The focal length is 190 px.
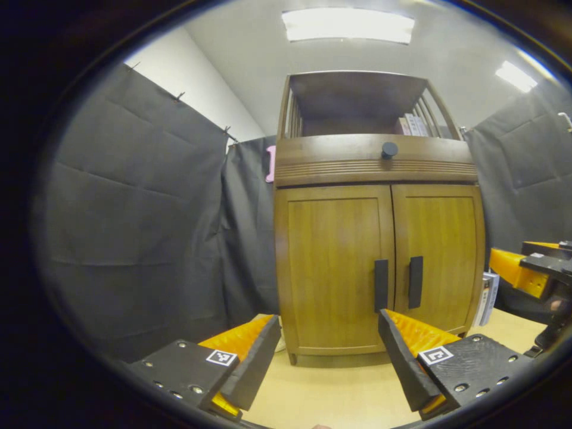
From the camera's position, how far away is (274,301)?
1.03 m

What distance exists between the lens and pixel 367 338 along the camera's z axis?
13.09 inches

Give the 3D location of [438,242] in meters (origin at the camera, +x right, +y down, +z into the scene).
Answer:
(0.330, 0.070, 0.317)

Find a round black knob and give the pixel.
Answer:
(388, 149)

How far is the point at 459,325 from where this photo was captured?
255mm

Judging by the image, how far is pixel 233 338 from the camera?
101 millimetres

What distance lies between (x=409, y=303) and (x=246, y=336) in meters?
0.37

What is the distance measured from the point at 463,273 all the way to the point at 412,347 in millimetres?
401

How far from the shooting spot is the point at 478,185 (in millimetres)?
280

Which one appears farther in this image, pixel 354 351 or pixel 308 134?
pixel 308 134

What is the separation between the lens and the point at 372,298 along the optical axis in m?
0.35

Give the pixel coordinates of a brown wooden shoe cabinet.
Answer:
[381,249]

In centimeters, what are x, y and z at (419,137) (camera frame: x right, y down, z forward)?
(31.7, -22.4, 35.1)

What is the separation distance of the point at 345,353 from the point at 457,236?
0.43 meters

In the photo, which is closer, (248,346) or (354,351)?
(248,346)

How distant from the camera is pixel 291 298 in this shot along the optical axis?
392 mm

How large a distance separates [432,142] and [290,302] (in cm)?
56.1

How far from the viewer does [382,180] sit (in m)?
0.37
